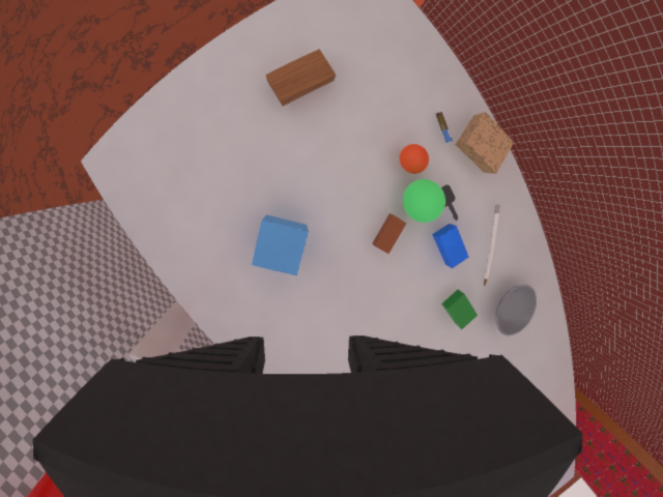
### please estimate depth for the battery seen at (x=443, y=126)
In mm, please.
381 mm

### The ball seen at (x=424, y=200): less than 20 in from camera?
Yes

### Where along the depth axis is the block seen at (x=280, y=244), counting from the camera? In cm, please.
34.5 cm

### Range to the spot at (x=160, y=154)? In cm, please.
35.3 cm

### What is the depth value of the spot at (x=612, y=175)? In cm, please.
49.3 cm

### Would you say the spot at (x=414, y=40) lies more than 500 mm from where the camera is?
No

